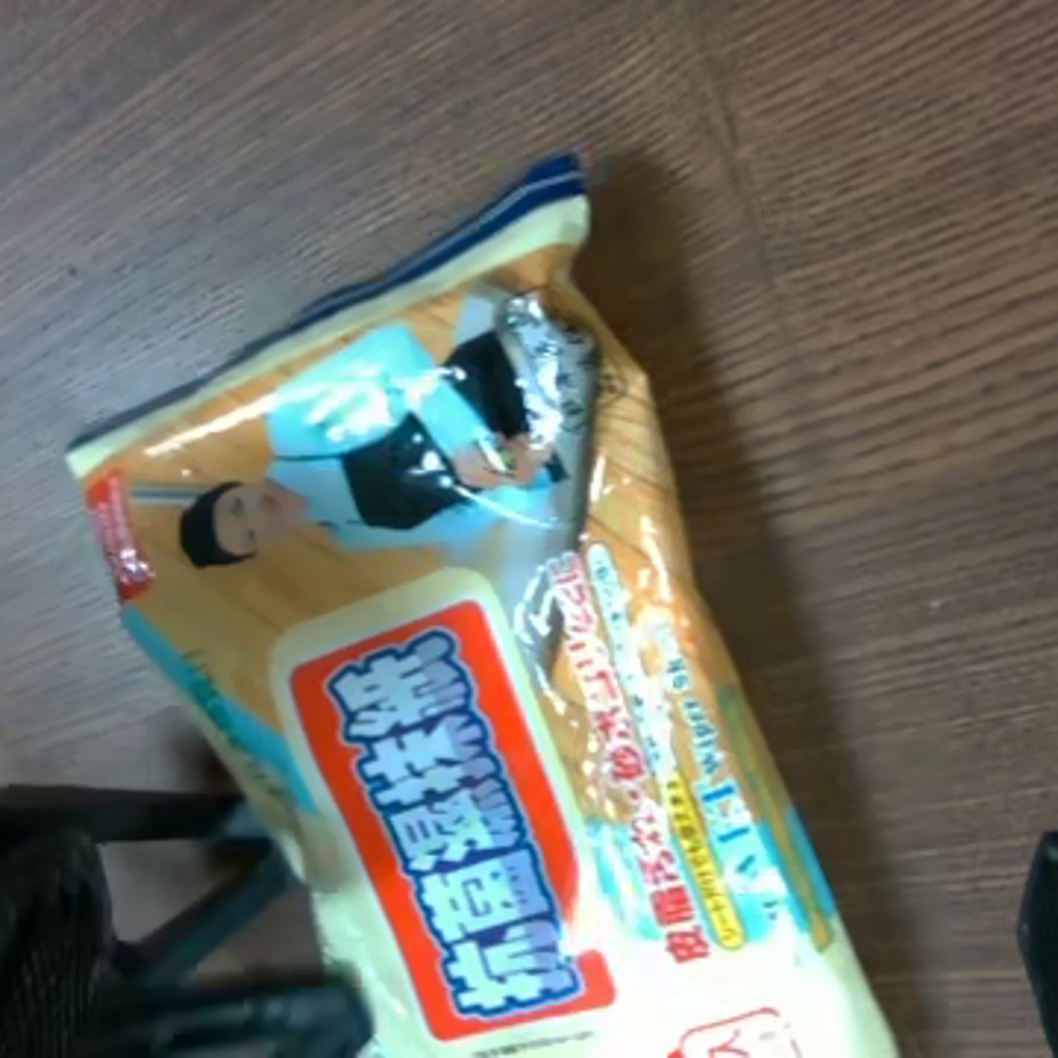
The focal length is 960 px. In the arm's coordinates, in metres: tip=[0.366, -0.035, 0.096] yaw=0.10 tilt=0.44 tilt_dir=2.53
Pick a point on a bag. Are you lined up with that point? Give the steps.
Bag: pixel (386, 501)
Going straight down, the gripper lands at: (730, 645)
Error right in the picture ≈ -0.066 m
Error up in the picture ≈ 0.026 m
Picture right, in the arm's axes = (cos(yaw), sin(yaw)) = (cos(0.10), sin(0.10)) = (0.995, 0.100)
Picture up, in the arm's axes = (-sin(yaw), cos(yaw)) = (-0.100, 0.995)
Move = error right × picture right + error up × picture up = -0.066 × (0.995, 0.100) + 0.026 × (-0.100, 0.995) = (-0.068, 0.019) m
Goal = tip + move = (0.366, -0.035) + (-0.068, 0.019) = (0.298, -0.016) m
Length of the move = √((-0.068)² + 0.019²) = 0.071 m
Lined up (within 0.02 m)? 0.071 ≥ 0.02, so no
